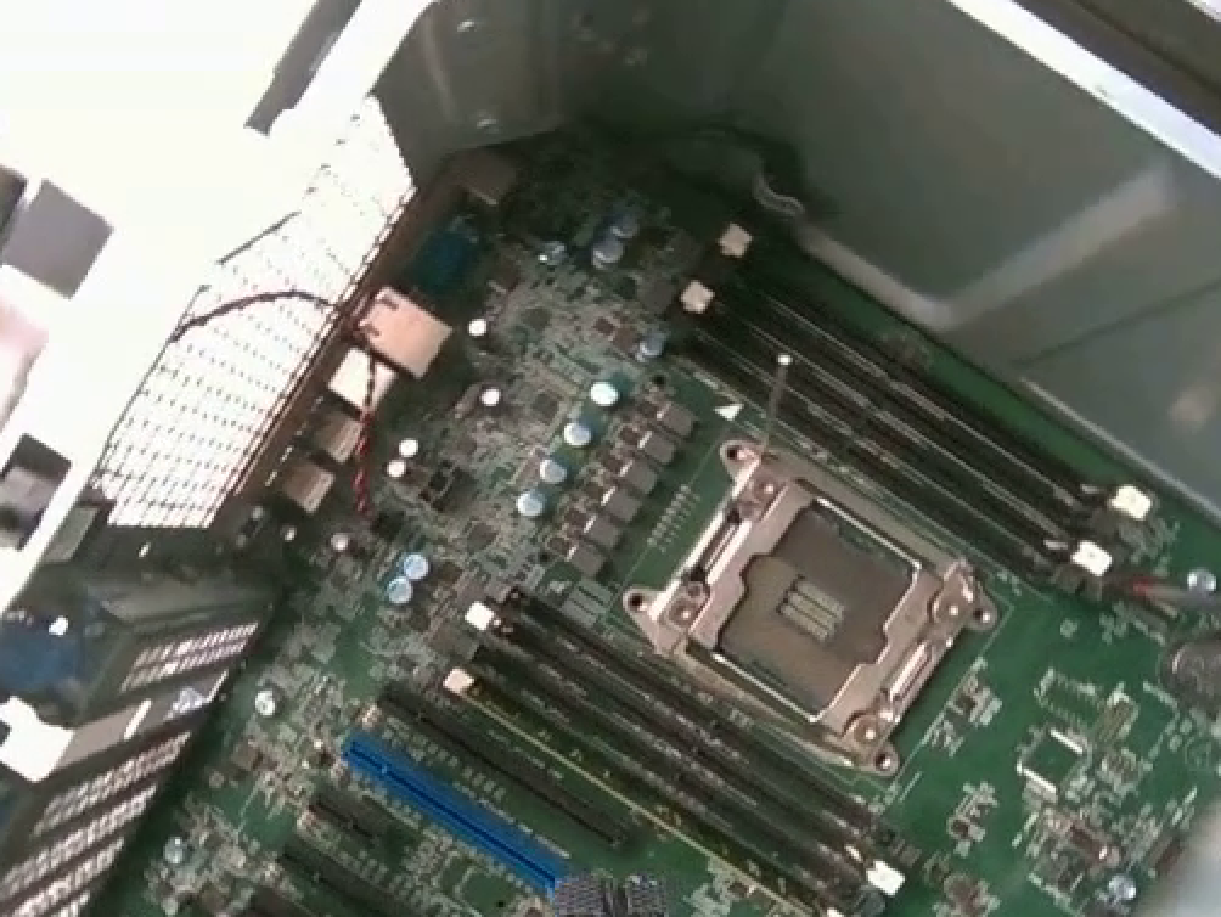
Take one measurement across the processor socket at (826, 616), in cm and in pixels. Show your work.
Actual span ≈ 8.3 cm
Opposite edges: (704, 536), (926, 682)
Apparent span = √((926 − 704)² + (682 − 536)²) = 266 px
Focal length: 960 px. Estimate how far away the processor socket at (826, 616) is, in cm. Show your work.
Distance from the camera = focal length × actual span / apparent span = 960 × 8.3 / 266 = 30.0 cm
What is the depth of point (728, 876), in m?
0.310
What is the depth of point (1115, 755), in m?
0.305
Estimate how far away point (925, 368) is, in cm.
29.9
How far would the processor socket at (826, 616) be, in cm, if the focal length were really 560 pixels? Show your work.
Distance from the camera = focal length × actual span / apparent span = 560 × 8.3 / 266 = 17.5 cm
